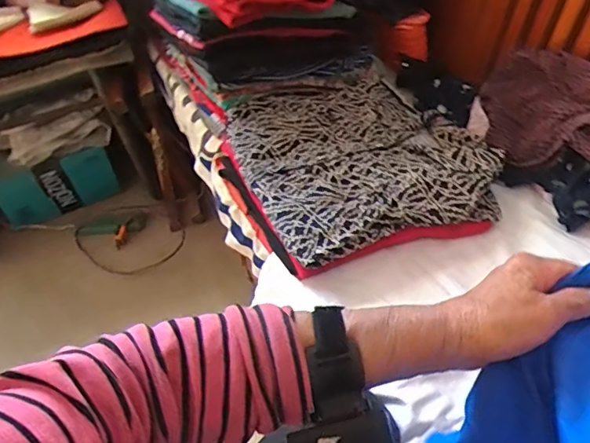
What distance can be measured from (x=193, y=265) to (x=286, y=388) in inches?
35.38

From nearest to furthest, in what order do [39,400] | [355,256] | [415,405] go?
[39,400] < [415,405] < [355,256]

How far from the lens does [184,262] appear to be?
119.2cm

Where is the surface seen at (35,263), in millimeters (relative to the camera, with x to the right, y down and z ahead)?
(-621, 101, 1223)

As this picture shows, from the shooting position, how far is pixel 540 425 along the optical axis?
339 mm

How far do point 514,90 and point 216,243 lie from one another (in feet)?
2.316

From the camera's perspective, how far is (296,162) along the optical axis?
0.727 metres

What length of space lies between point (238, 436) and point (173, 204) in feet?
3.305

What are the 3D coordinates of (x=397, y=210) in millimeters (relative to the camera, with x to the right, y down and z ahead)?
(126, -14, 629)

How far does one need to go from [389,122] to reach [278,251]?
0.291m

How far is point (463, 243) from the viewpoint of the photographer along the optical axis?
64.8cm

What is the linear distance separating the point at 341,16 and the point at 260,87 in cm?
16.9

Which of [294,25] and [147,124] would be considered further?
[147,124]

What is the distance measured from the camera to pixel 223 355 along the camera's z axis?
0.319 meters

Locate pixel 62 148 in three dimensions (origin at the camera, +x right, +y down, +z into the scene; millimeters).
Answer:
(-565, -178, 1240)

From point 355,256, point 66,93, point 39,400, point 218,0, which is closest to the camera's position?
point 39,400

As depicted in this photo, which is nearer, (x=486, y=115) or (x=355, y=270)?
(x=355, y=270)

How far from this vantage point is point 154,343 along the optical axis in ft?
1.020

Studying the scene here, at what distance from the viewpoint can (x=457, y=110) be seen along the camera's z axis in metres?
0.848

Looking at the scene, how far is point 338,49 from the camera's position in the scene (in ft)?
2.789

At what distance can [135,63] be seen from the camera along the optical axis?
106.9 centimetres

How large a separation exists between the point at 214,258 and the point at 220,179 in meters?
0.428

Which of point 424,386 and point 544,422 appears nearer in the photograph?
point 544,422
